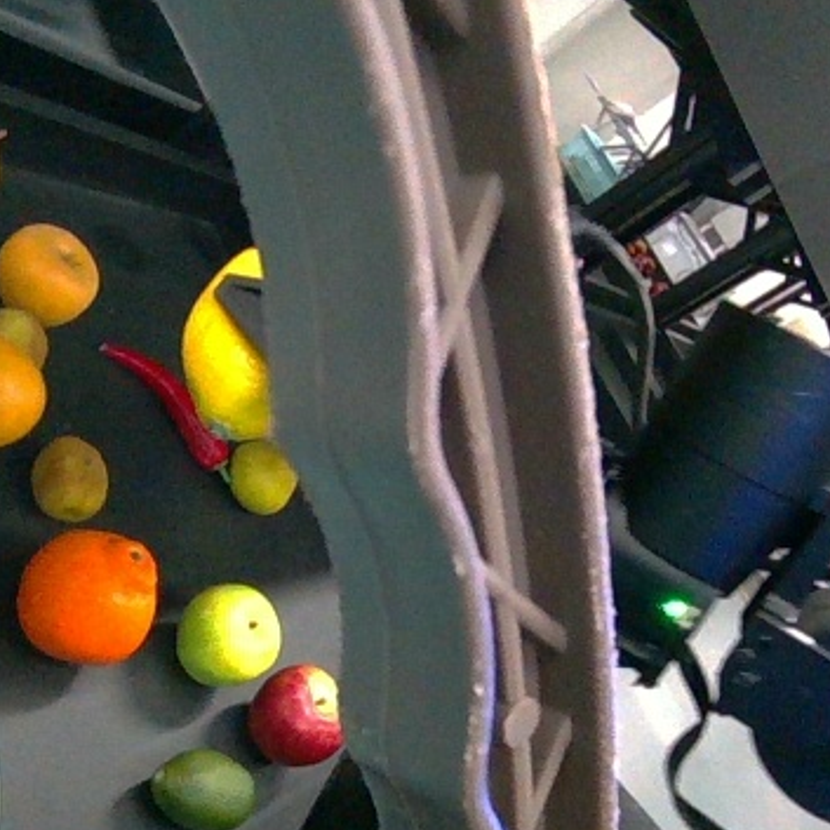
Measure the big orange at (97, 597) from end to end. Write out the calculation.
Actual size ≈ 9.1 cm
Endpoints: (17, 597), (156, 597)
Size in the image = 156 − 17 = 139 px
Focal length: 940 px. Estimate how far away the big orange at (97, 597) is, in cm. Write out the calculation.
Depth = focal length × actual size ÷ size in the image = 940 × 9.1 ÷ 139 = 61.5 cm
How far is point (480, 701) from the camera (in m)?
0.060
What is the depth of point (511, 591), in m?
0.064
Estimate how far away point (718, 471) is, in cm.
28.0
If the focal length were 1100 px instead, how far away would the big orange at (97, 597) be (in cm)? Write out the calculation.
Depth = focal length × actual size ÷ size in the image = 1100 × 9.1 ÷ 139 = 72.0 cm
